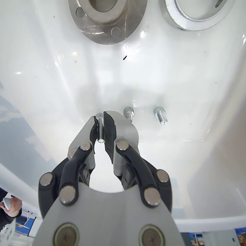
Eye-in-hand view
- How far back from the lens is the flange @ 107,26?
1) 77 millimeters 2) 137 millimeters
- 1
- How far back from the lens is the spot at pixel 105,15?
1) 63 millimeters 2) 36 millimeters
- 1
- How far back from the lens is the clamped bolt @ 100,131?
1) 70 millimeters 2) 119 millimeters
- 2
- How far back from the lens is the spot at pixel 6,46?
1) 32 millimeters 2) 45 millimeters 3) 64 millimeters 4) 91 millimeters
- 4
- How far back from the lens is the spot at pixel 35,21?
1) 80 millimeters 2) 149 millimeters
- 1
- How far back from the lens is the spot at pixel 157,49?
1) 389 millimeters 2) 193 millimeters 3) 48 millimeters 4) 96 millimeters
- 4
